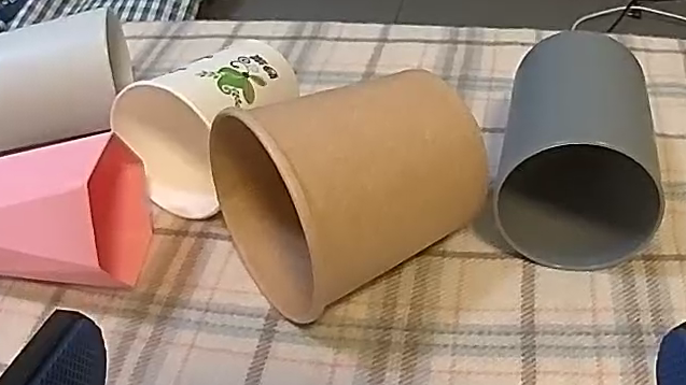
Q1. With left and right reversed by mistake, which of the brown paper cup at (348, 175) or the pink faceted cup at (41, 213) would be picked as 'the one on the left'?
A1. the brown paper cup

Q2. If the image were wrongly displayed as its mirror image, which way would one look from the pink faceted cup at (41, 213) to find the brown paper cup at (348, 175), left or right?
A2. left

Q3. After mirroring the image top-to-bottom, which would appear higher, the brown paper cup at (348, 175) or the white plastic cup at (36, 79)?
A3. the brown paper cup

